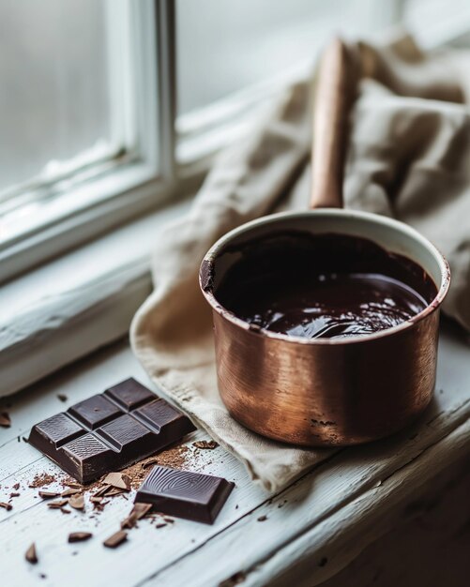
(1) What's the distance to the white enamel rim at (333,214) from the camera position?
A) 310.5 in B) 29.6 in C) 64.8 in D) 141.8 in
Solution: B
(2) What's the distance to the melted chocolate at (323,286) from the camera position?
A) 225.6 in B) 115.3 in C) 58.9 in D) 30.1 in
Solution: D
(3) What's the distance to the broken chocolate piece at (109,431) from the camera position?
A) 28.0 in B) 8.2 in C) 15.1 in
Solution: A
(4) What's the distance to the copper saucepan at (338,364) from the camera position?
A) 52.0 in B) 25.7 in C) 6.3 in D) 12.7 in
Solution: B
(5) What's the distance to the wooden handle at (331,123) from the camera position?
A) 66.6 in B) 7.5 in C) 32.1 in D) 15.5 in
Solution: C
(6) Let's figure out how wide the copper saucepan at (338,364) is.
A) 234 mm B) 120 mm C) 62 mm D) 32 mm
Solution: B
